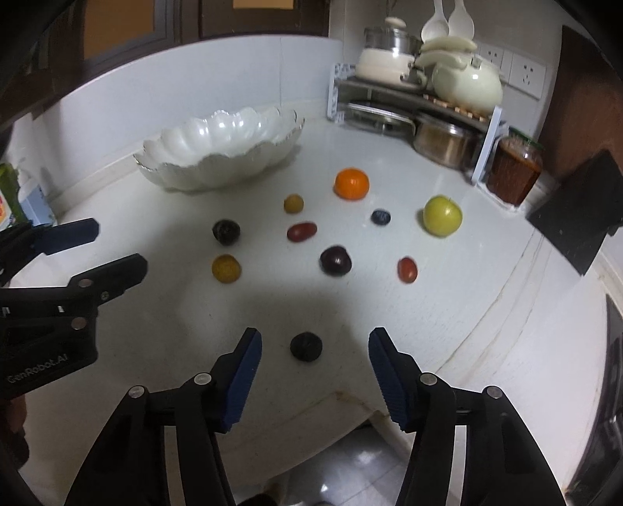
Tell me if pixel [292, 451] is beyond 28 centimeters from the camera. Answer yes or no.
No.

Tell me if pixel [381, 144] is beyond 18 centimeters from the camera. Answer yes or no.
Yes.

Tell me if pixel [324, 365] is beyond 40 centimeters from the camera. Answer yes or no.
No.

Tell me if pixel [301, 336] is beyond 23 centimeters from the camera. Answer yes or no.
No.

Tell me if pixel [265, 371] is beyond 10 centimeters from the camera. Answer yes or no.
Yes.

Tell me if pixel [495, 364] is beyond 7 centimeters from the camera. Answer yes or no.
Yes.

